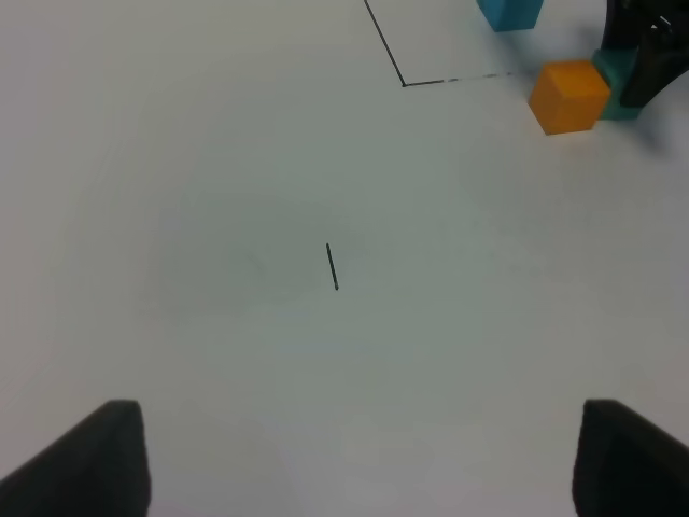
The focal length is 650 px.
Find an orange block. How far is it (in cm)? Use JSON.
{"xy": [571, 96], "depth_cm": 49.4}
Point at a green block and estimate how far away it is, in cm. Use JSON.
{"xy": [614, 65], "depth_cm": 50.7}
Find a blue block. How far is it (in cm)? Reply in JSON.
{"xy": [506, 15], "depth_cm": 57.9}
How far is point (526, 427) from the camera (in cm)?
37.9
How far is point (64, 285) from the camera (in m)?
0.414
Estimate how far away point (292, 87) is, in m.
0.534
